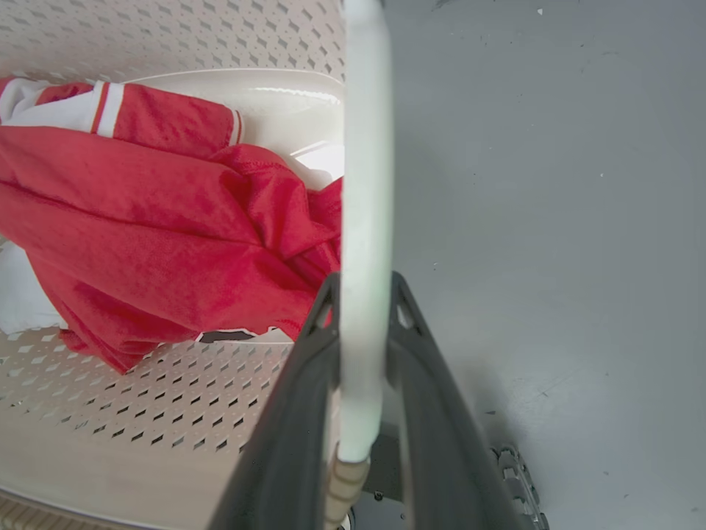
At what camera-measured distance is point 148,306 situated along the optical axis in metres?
0.20

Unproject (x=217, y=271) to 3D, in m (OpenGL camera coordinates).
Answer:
(-0.077, -0.004, -0.206)

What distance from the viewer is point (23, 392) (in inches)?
8.37

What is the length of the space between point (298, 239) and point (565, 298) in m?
0.36

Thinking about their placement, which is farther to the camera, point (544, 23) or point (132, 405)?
point (544, 23)

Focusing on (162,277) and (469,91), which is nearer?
(162,277)

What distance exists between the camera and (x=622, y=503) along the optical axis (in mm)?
445

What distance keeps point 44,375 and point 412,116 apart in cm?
42.1

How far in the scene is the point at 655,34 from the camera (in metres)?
0.37

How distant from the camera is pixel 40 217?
191mm

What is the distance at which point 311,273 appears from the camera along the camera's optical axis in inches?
8.88

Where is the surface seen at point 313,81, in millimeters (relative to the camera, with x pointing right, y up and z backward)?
(-25, 115, -226)

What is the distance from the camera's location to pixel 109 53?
0.743 feet

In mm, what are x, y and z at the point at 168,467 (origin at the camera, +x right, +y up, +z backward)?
(-96, -104, -187)

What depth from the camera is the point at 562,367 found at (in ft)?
1.46

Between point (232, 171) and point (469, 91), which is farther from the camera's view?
point (469, 91)

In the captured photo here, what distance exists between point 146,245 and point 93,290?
0.05 metres

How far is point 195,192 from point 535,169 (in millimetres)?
380

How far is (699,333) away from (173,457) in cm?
53.5

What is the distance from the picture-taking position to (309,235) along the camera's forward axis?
0.21 m

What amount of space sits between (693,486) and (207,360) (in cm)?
58.5
